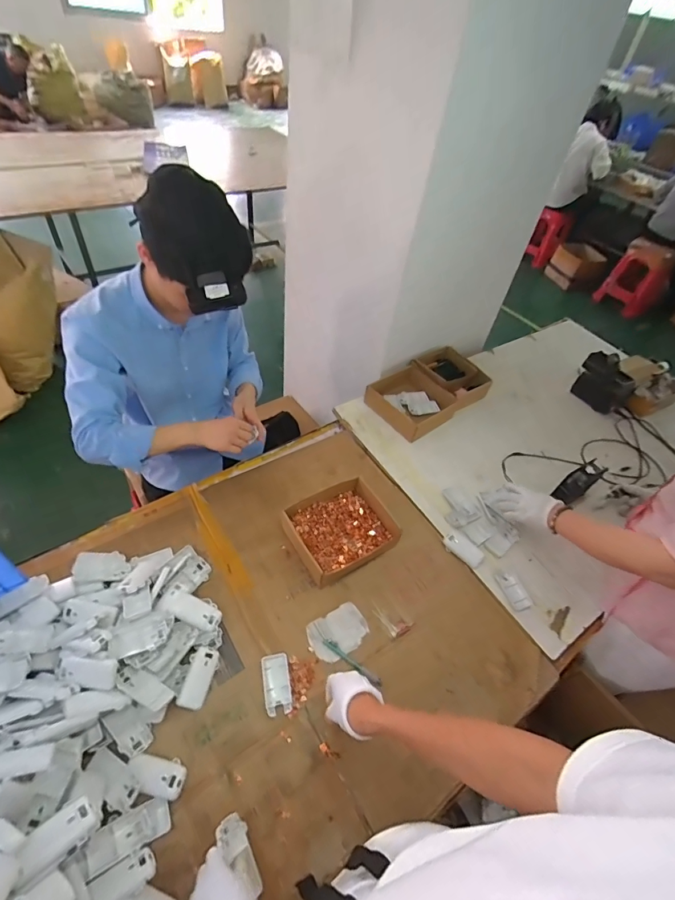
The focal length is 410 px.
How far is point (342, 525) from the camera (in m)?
0.897
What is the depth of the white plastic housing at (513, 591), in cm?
89.6
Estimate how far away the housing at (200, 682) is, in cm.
71.5
